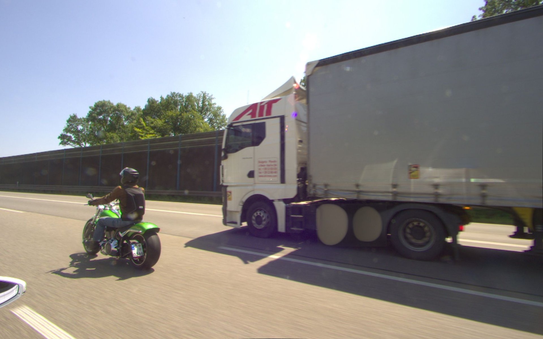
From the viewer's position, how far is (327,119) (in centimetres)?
607

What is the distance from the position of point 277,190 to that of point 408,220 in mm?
2930

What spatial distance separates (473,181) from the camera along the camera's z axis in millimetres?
4605

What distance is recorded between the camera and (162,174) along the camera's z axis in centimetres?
2303

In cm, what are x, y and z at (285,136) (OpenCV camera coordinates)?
(34, -89, 672)

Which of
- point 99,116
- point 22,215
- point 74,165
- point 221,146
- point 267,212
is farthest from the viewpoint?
point 99,116

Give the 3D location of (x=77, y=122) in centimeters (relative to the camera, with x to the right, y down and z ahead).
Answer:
(-4773, -1229, 6830)

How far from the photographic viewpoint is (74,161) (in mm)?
31353

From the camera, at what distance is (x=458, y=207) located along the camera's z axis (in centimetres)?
518

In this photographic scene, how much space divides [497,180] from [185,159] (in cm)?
2009

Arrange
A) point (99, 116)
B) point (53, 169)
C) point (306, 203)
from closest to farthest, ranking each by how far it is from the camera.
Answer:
point (306, 203), point (53, 169), point (99, 116)

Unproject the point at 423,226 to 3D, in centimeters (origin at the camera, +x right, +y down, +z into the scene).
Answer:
(286, 95, 522)

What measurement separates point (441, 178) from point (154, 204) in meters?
5.06

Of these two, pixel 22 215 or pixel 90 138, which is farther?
pixel 90 138

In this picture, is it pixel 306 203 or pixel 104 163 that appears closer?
pixel 306 203

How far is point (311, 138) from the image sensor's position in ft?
23.8

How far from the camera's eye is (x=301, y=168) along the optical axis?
6.47 meters

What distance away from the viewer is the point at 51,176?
34.4 metres

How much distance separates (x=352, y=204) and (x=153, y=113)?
2307 inches

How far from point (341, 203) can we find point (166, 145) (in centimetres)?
1926

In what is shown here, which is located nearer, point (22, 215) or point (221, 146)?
point (22, 215)

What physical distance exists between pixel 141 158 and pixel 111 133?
42877 millimetres

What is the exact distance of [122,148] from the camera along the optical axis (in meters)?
26.6
